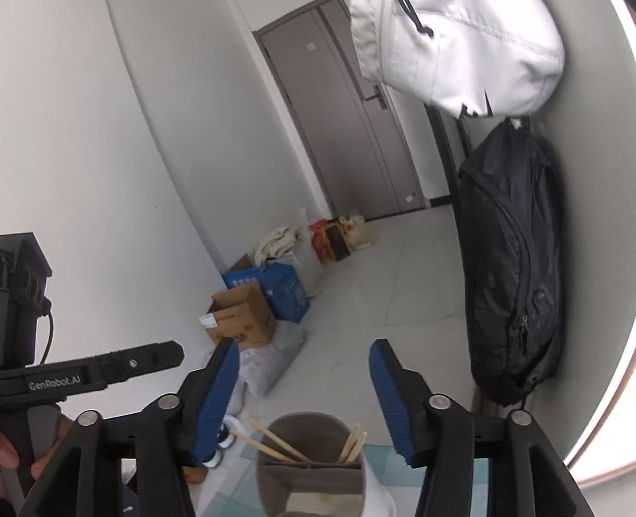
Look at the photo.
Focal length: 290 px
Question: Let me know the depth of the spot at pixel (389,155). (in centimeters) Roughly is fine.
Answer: The spot at pixel (389,155) is at a depth of 224cm.

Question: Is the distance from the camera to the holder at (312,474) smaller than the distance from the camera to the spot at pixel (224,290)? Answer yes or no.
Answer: yes

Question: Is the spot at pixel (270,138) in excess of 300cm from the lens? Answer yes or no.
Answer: no

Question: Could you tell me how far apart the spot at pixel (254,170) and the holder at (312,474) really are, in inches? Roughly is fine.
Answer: The vector from the spot at pixel (254,170) to the holder at (312,474) has a length of 74in.

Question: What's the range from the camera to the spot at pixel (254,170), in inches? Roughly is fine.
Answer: Along the camera's viewing axis, the spot at pixel (254,170) is 73in out.

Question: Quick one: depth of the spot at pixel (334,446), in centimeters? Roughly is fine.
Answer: Along the camera's viewing axis, the spot at pixel (334,446) is 23cm out.

